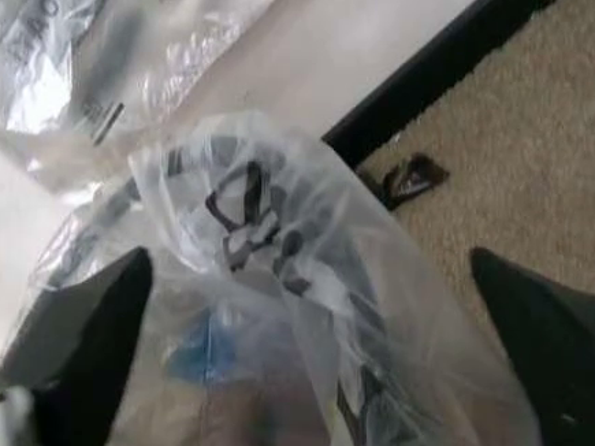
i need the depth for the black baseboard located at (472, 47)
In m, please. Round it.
0.45 m
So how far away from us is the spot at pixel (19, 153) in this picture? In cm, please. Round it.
36 cm
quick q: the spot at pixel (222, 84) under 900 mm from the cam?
yes
